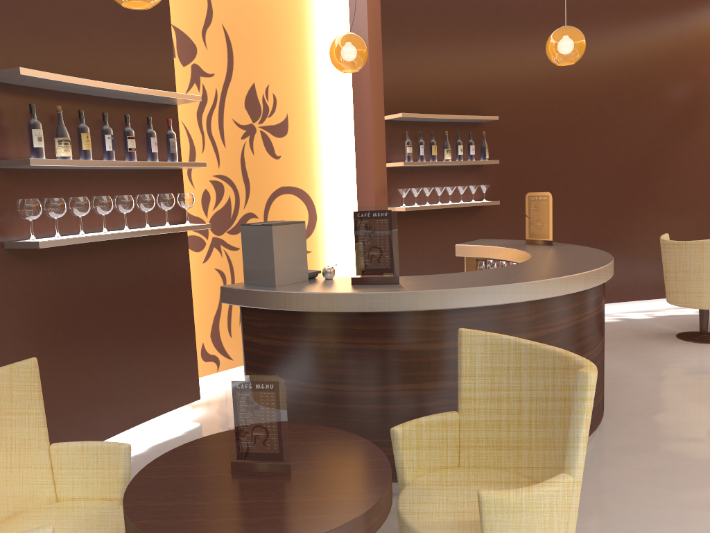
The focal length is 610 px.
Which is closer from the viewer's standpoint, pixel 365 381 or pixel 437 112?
pixel 365 381

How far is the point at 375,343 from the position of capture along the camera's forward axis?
311 cm

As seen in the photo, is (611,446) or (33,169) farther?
(611,446)

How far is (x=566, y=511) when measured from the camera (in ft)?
6.42

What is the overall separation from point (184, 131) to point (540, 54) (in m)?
3.99

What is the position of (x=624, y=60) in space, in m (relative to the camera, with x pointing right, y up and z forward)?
(3.10, 2.37, 7.07)

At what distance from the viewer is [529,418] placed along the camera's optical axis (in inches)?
94.3

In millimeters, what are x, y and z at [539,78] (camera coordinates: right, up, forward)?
(2033, 2071, 6789)

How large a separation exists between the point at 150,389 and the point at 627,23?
254 inches

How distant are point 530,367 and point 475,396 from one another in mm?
266

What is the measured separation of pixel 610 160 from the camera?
718cm

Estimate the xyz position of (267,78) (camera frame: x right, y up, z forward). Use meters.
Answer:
(-0.83, 1.77, 5.80)

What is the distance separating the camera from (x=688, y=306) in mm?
5808

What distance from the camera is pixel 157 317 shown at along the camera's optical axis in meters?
4.24

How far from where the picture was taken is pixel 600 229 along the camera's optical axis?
7.25 m

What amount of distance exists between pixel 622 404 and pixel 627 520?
1.62 meters

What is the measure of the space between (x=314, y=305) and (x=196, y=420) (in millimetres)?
1872

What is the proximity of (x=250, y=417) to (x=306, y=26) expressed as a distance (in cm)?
496

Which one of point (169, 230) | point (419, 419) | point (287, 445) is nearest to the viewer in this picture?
point (287, 445)

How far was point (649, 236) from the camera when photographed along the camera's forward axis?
24.3ft

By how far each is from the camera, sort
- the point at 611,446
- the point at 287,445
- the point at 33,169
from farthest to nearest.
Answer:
the point at 611,446
the point at 33,169
the point at 287,445

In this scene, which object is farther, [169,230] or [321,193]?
[321,193]

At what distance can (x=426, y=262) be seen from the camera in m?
6.32
